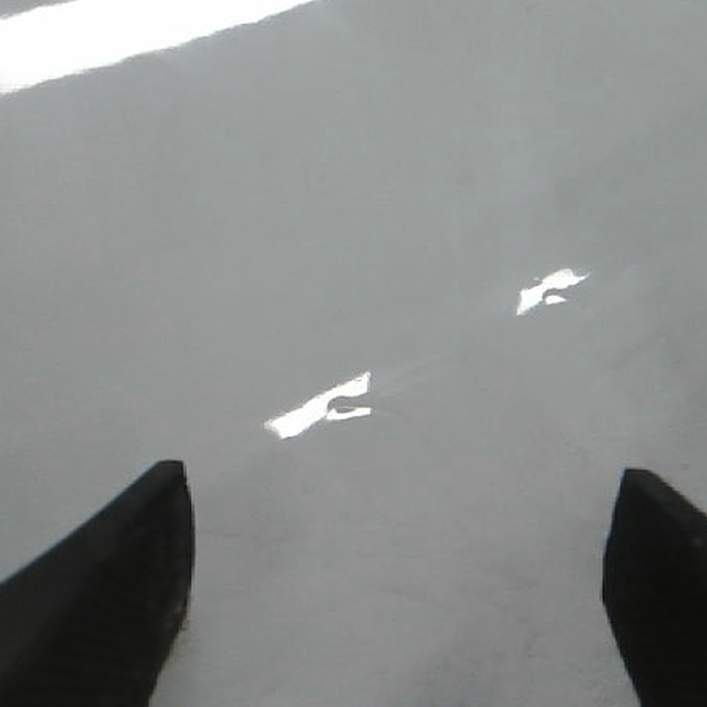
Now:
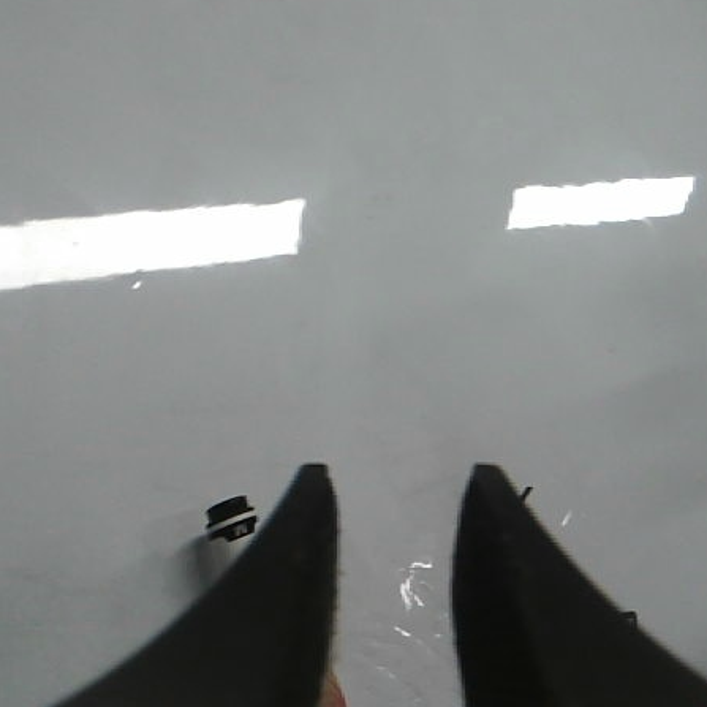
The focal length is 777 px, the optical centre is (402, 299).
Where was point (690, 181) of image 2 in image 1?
out of view
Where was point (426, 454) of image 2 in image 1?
[637, 313]
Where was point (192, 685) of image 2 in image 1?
on the gripper
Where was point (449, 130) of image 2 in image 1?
out of view
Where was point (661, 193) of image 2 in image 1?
out of view
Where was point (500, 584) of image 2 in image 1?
on the gripper
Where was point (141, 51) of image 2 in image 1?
out of view
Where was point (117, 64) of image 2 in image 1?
out of view
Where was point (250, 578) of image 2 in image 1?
on the gripper
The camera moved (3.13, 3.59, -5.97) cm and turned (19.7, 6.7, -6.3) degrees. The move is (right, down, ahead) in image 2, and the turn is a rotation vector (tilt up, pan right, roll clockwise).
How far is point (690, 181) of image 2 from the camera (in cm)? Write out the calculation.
In image 1: out of view, so can't triangulate
Estimated depth ≈ 46.6 cm
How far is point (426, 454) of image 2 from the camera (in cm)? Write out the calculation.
In image 1: (637, 313)
Lens distortion: small
Corrected for the turn = (637, 313) rotated by (-19.7, -6.7, 6.3) degrees = (535, 611)
Parallax in y = 611 - 454 = 157 px
Pixels from centre = 611 - 299 = 312 px
Depth = (focal length * move down - pixels from centre * move ahead) / parallax = (777 * 3.59 - 312 * (-5.97)) / 157 = (2789.43 - (-1862.64)) / 157 = 4652.07 / 157 = 29.6 cm
